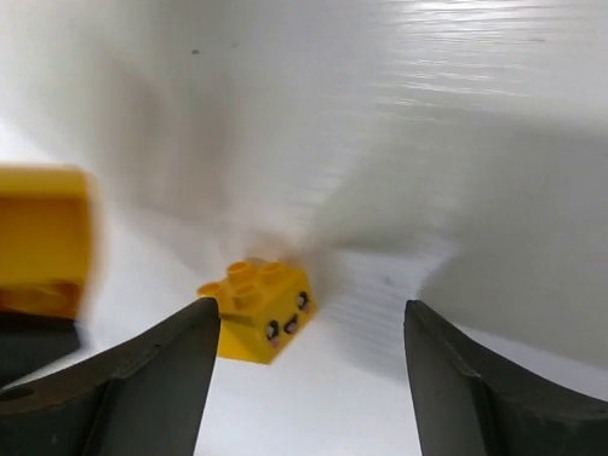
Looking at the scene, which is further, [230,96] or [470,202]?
[230,96]

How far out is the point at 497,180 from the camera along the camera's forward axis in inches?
4.74

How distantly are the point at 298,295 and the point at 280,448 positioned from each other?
0.338ft

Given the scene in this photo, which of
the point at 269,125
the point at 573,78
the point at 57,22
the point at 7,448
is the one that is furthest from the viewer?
the point at 57,22

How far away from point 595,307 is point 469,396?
63 millimetres

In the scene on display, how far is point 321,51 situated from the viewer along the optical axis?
131 millimetres

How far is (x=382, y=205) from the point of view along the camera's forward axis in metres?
0.141

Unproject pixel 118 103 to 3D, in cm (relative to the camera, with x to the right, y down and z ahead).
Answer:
(-6.9, -4.6, 18.2)

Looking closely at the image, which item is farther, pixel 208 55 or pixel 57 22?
pixel 57 22

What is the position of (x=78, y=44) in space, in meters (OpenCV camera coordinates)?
(-0.083, -0.067, 0.180)

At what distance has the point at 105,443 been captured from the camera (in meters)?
0.076

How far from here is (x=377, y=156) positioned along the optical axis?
5.33 inches

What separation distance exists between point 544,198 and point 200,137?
0.111 metres

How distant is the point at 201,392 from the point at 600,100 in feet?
0.403

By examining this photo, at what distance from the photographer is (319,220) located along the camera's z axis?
0.511 ft

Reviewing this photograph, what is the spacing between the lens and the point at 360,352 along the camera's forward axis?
0.171 meters

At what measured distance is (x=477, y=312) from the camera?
0.139 meters

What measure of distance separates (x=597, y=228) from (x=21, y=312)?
0.540 ft

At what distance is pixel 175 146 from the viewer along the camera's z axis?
0.176 m

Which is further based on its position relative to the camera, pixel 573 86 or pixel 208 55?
pixel 208 55

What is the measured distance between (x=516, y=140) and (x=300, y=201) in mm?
69

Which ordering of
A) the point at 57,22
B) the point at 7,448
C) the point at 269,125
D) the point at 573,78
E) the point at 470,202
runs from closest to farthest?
1. the point at 7,448
2. the point at 573,78
3. the point at 470,202
4. the point at 269,125
5. the point at 57,22

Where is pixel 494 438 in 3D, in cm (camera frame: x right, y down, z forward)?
(2.8, 3.1, 6.8)
